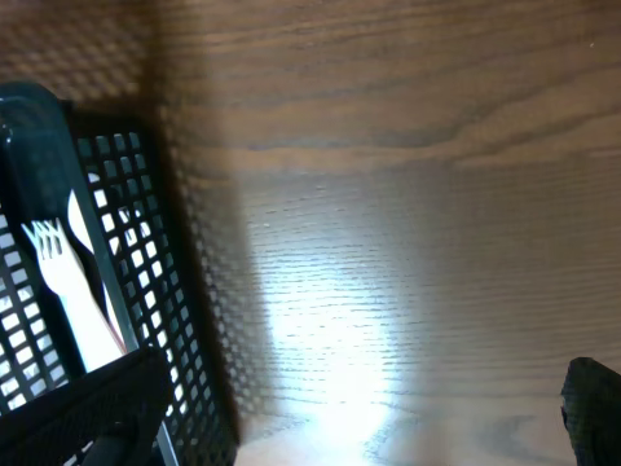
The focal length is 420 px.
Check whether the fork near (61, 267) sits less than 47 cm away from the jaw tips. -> Yes.
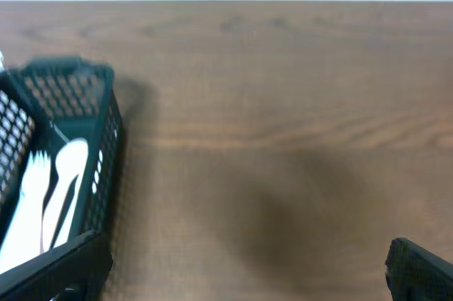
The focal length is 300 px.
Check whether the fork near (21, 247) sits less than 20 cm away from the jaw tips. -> No.
